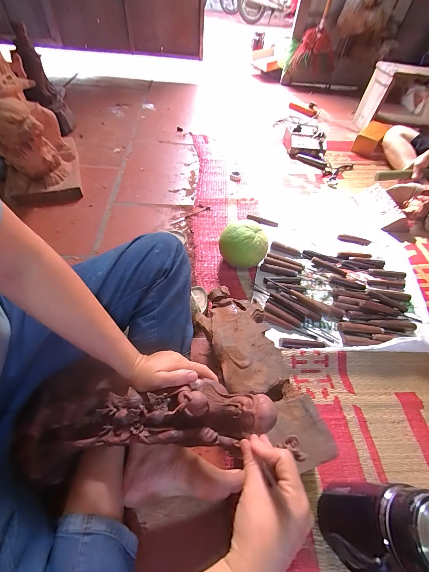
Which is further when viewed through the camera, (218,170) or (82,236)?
(218,170)

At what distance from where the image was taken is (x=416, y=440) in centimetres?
48.3

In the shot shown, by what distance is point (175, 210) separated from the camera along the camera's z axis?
0.86 metres

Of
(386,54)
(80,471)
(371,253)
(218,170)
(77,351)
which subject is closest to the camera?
(80,471)

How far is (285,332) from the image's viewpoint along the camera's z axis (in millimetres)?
605

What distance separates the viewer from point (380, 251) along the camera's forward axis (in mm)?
792

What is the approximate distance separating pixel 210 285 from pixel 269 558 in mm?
528

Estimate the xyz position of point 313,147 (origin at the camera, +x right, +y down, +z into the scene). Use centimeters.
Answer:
(47.7, -66.9, 118.5)

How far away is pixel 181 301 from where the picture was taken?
0.46 m

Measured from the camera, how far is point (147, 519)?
389mm

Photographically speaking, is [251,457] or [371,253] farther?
[371,253]

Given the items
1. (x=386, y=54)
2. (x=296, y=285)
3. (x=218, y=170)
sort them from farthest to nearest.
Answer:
(x=386, y=54) → (x=218, y=170) → (x=296, y=285)

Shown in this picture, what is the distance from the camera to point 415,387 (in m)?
0.55

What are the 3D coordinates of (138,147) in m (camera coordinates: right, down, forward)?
(-0.349, -0.636, 1.127)

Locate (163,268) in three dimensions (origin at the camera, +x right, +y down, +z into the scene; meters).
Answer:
(-0.092, -0.032, 0.438)

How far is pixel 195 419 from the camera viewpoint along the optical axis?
346mm

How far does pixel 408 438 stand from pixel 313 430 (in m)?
0.25

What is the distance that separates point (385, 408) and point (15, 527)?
2.074 ft

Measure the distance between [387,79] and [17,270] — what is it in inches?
71.63

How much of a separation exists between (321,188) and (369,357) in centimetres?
72.5

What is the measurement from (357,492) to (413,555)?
0.10 meters

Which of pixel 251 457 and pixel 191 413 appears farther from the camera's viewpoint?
pixel 191 413

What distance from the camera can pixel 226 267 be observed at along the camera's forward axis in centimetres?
72.8
